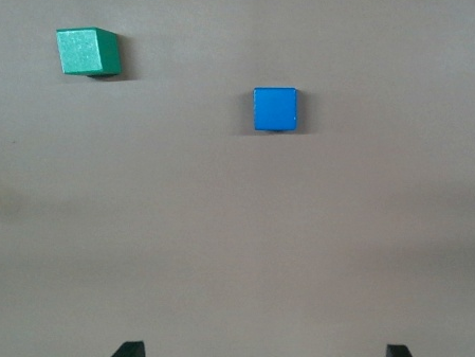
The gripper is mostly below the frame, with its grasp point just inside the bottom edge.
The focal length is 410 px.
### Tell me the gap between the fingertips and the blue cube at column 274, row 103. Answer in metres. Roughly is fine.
0.37 metres

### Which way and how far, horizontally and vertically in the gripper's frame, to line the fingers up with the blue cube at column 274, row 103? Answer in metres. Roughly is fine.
left by 0.01 metres; up by 0.14 metres

